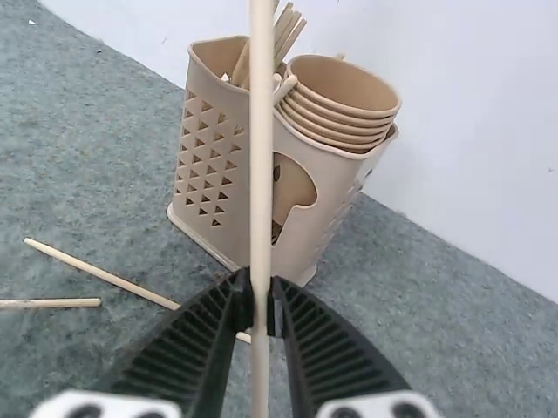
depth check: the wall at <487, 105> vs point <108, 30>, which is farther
point <108, 30>
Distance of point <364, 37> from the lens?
about 40 cm
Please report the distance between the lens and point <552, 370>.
about 36 cm
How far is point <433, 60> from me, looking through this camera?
about 39 cm
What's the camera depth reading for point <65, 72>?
about 50 cm
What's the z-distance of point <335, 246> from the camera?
about 41 cm
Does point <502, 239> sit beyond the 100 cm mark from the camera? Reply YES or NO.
NO
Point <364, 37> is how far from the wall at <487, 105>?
about 14 cm
